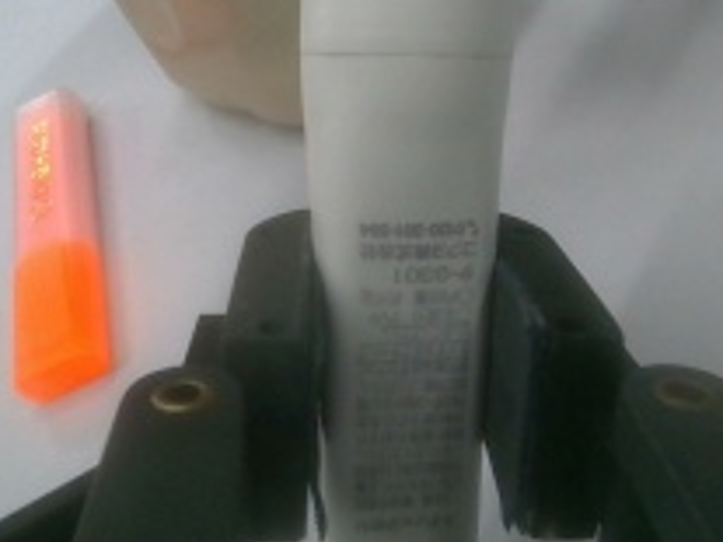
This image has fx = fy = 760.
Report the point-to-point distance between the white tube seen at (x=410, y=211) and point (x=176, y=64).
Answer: 160 millimetres.
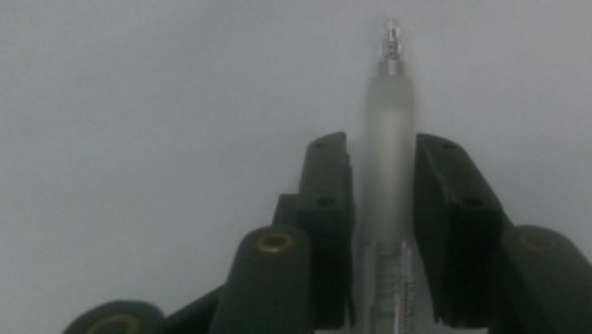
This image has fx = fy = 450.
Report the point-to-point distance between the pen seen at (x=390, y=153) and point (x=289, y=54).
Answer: 41 millimetres.
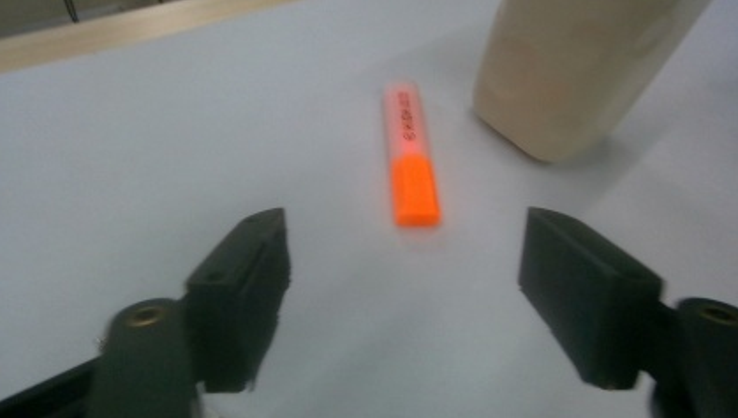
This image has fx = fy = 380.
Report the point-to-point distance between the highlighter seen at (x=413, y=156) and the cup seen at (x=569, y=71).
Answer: 90 millimetres.
